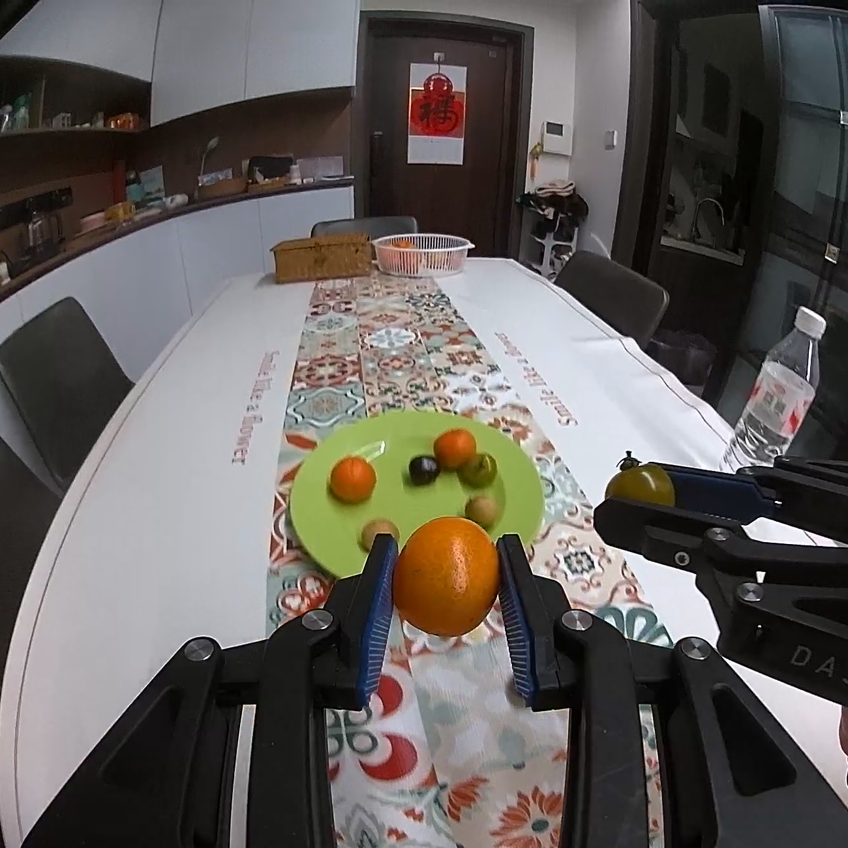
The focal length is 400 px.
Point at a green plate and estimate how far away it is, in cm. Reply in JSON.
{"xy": [391, 439], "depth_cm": 40.2}
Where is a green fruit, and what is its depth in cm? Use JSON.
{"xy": [648, 481], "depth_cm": 13.1}
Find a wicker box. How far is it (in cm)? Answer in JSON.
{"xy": [321, 257], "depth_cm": 89.1}
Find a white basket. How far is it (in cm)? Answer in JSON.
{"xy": [434, 254], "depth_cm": 88.5}
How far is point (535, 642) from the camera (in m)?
0.075
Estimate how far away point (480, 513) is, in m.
0.315
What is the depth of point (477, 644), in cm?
24.9
